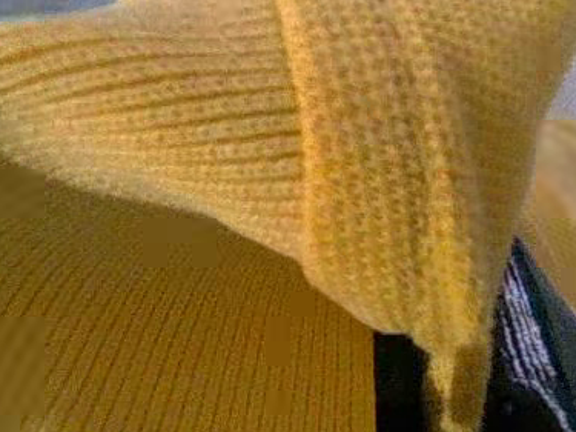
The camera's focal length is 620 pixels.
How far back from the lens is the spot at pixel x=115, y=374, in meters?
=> 0.066
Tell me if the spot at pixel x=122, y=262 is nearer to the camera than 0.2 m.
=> Yep
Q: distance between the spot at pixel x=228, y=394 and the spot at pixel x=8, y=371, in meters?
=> 0.022
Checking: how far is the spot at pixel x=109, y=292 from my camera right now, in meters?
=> 0.069
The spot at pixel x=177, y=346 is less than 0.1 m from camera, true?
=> Yep
